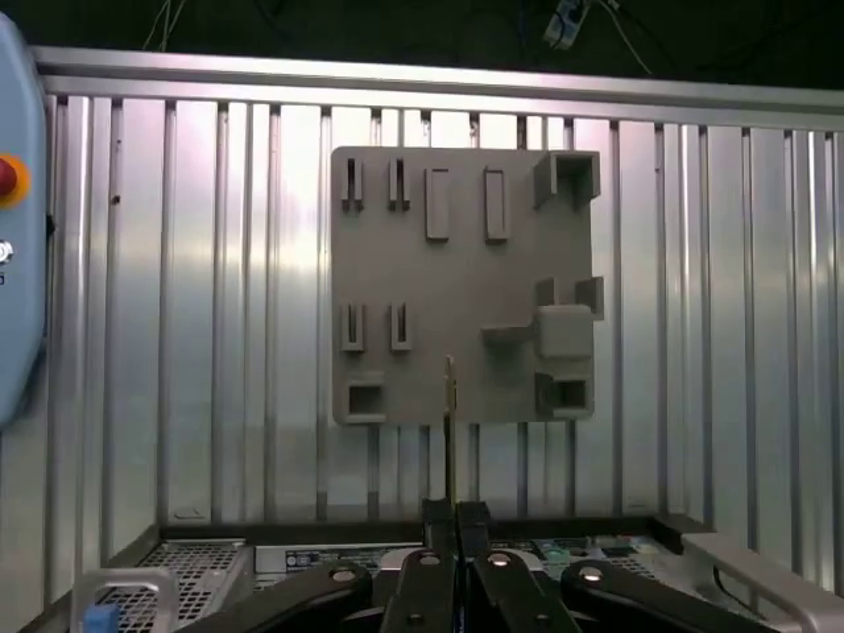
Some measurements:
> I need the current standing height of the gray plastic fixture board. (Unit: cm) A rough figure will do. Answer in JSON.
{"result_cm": 15}
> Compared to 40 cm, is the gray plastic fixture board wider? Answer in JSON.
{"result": false}
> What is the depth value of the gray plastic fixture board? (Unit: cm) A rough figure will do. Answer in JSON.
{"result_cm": 41}
